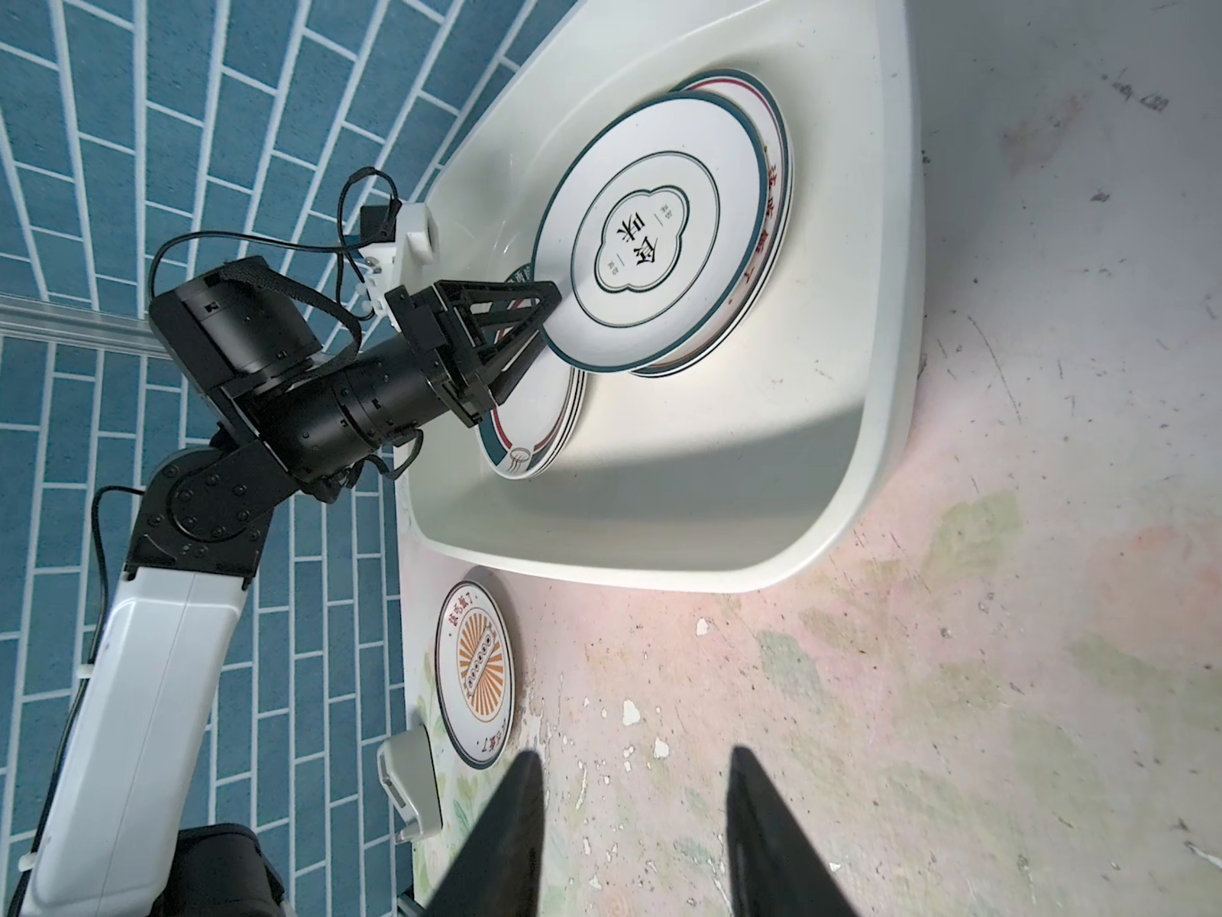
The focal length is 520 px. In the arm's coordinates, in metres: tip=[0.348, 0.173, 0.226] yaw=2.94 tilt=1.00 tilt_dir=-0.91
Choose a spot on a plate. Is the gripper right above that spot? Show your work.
Plate: pixel (653, 238)
Spot straight below the gripper: (976, 632)
Error right in the picture ≈ -0.162 m
Error up in the picture ≈ 0.231 m
Picture right, in the arm's axes = (cos(yaw), sin(yaw)) = (cos(2.94), sin(2.94)) = (-0.980, 0.200)
Picture up, in the arm's axes = (-sin(yaw), cos(yaw)) = (-0.200, -0.980)
Move = error right × picture right + error up × picture up = -0.162 × (-0.980, 0.200) + 0.231 × (-0.200, -0.980) = (0.113, -0.259) m
New position = tip + move = (0.348, 0.173) + (0.113, -0.259) = (0.461, -0.086) m
Distance to move = √(0.113² + (-0.259)²) = 0.283 m
Lined up (within 0.02 m)? 0.283 ≥ 0.02, so no
